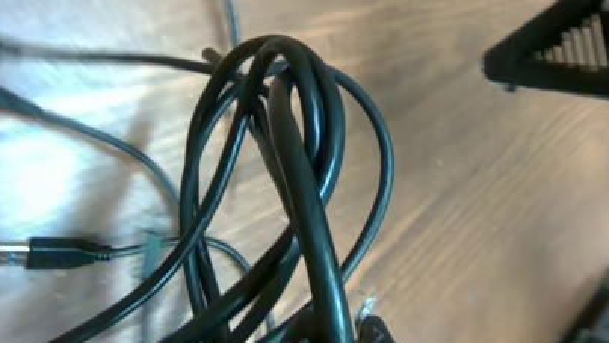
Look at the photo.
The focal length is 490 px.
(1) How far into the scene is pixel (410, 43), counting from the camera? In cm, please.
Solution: about 40 cm
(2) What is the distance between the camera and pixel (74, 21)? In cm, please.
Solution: about 27 cm
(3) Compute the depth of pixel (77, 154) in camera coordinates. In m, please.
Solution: about 0.26 m
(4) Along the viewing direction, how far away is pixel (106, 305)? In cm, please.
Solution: about 26 cm
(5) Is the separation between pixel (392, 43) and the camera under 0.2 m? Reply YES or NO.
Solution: NO
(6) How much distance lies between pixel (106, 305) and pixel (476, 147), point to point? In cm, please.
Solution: about 32 cm
